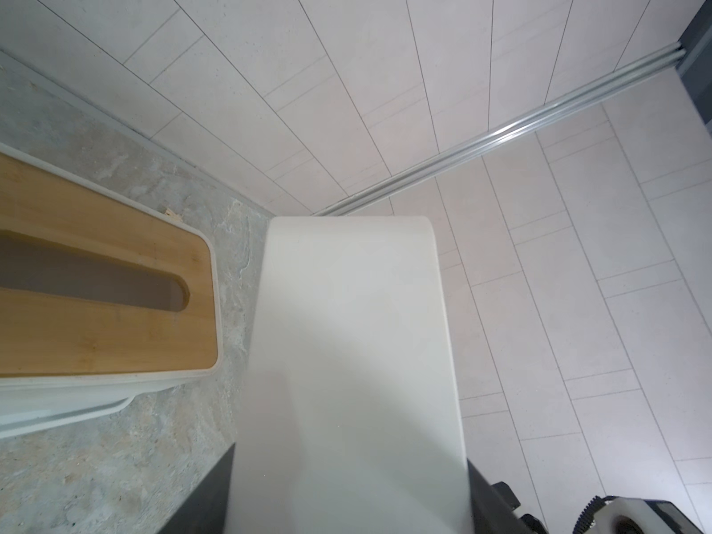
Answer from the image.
the point at (x=399, y=198) observed depth: 84 cm
the bamboo-topped box @ (x=67, y=333) observed depth: 16 cm
the point at (x=182, y=317) observed depth: 22 cm
the point at (x=194, y=196) observed depth: 56 cm
the point at (x=530, y=493) observed depth: 63 cm
